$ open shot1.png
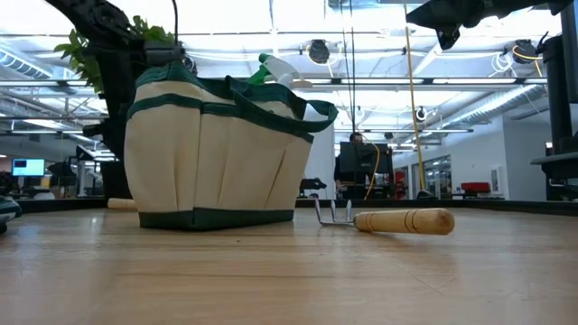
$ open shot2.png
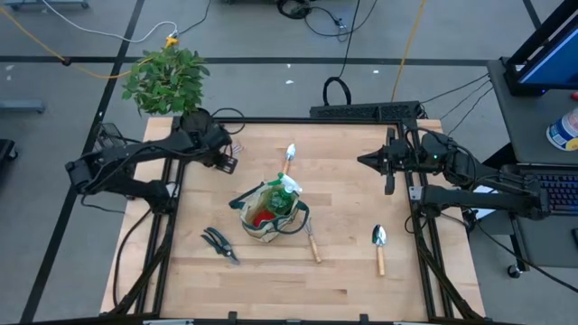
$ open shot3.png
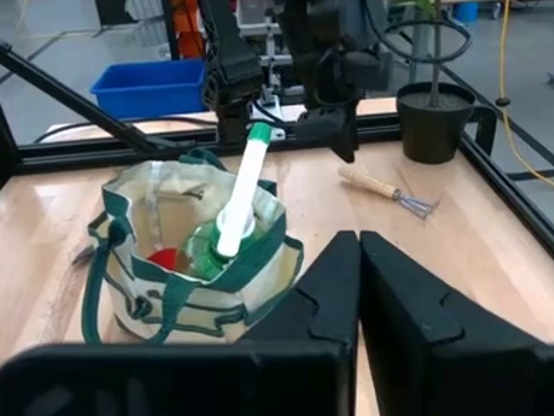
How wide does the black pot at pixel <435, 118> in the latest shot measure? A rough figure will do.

Approx. 10 centimetres.

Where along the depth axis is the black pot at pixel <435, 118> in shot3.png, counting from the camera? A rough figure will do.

Approx. 67 centimetres.

